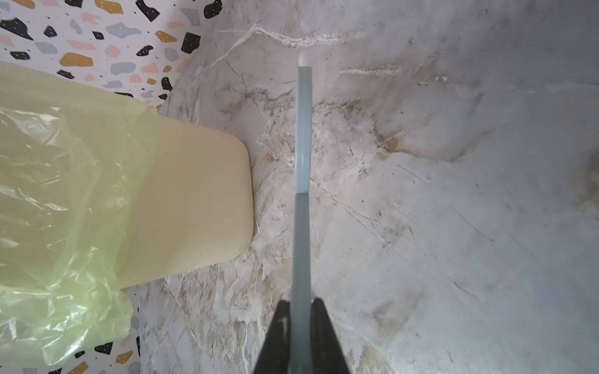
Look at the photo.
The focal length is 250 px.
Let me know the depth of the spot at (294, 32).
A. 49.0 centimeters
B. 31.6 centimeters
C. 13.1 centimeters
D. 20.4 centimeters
B
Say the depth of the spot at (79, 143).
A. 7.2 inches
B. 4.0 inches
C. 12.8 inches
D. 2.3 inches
A
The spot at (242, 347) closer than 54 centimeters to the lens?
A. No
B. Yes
B
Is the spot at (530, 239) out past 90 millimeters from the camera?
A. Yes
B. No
A
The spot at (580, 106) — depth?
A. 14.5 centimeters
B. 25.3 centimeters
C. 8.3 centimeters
A
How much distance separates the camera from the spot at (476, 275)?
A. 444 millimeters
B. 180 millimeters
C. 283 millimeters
B
